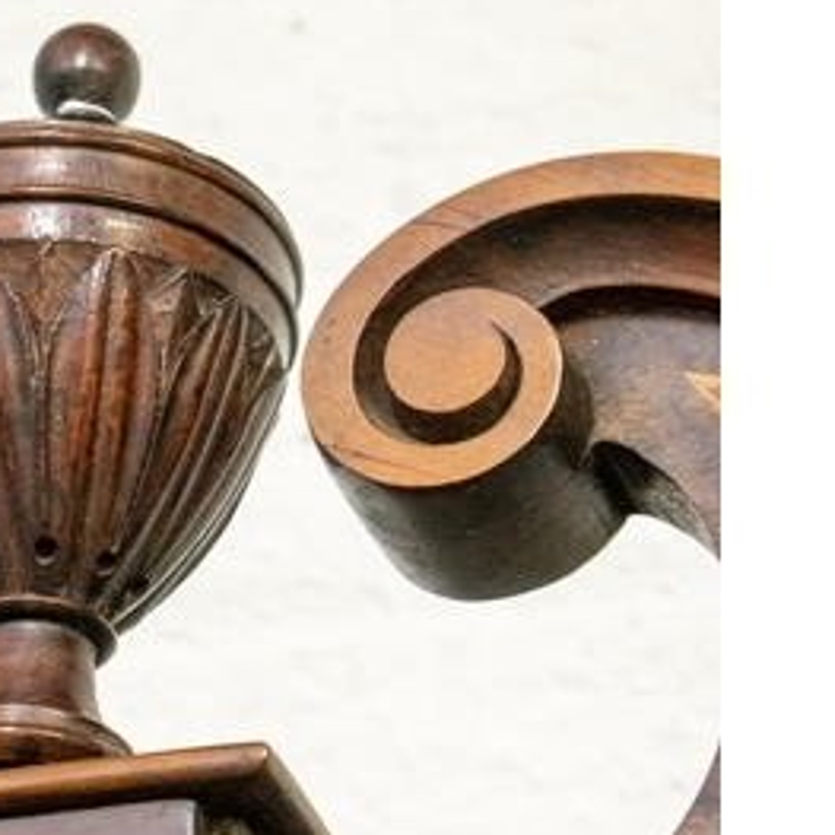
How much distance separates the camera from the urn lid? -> 125 cm
